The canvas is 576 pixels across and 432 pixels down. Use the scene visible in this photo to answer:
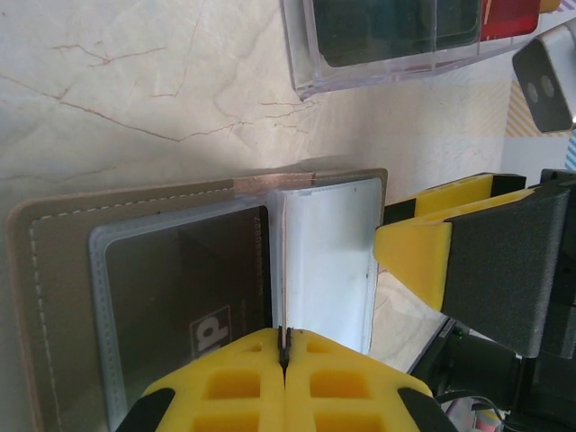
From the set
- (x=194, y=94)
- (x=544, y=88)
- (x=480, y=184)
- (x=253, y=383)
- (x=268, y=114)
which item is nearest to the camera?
(x=253, y=383)

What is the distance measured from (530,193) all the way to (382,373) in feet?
0.34

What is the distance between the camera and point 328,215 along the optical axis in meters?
0.14

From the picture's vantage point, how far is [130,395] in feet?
0.31

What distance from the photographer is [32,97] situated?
0.07 meters

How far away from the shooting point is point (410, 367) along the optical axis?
31.1cm

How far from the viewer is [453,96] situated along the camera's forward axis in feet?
0.96

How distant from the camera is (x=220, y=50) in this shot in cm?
10.5

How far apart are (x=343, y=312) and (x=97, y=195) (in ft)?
0.41

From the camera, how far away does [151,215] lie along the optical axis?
0.306 feet

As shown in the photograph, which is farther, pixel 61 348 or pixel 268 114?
pixel 268 114

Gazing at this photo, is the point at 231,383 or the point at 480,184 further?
the point at 480,184

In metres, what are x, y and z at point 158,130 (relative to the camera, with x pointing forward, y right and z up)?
(0.093, -0.033, 0.023)

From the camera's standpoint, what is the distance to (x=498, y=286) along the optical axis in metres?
0.12

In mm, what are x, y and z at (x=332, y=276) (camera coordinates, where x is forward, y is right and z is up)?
(155, 22, -26)

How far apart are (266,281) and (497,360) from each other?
0.32 metres

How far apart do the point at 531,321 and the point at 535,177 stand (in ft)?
1.81

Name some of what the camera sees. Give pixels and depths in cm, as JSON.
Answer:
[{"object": "dark card", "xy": [198, 270], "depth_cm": 10.4}, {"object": "card holder", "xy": [53, 297], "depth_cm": 7.7}, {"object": "counter", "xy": [135, 91], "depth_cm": 8.7}]
